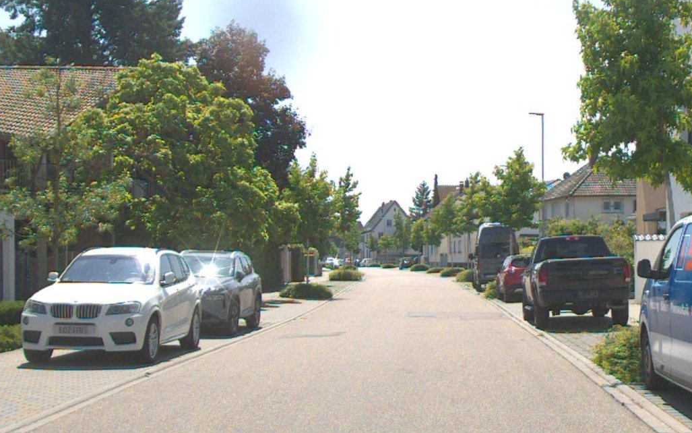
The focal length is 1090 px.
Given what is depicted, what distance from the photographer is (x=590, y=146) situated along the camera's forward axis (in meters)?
14.2

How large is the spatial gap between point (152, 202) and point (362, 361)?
25450mm

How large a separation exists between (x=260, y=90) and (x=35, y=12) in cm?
1481

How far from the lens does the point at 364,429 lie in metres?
9.55

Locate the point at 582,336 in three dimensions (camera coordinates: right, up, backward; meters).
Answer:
(4.63, -2.24, -20.99)

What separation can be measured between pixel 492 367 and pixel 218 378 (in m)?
3.70

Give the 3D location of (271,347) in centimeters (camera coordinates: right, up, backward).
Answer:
(-134, -227, -1988)

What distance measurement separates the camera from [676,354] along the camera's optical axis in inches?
417

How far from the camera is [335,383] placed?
1318 centimetres

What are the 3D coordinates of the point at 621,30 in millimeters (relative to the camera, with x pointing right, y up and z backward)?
(3647, 2358, -14208)

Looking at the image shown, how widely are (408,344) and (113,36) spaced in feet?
141

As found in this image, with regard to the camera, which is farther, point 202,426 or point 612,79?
point 612,79

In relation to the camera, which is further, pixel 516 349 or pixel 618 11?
pixel 516 349

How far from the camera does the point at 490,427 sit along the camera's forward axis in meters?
9.64

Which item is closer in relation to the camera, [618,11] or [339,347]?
[618,11]

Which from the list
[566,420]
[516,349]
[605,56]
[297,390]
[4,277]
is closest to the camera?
[566,420]

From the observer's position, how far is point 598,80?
14.6m

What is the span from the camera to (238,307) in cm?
2346

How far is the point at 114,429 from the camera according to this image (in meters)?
10.2

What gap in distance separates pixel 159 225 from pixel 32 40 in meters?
26.2

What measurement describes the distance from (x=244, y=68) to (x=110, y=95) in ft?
40.8

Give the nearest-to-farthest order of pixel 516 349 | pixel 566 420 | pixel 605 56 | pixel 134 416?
pixel 566 420
pixel 134 416
pixel 605 56
pixel 516 349

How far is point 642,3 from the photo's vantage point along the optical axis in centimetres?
1428
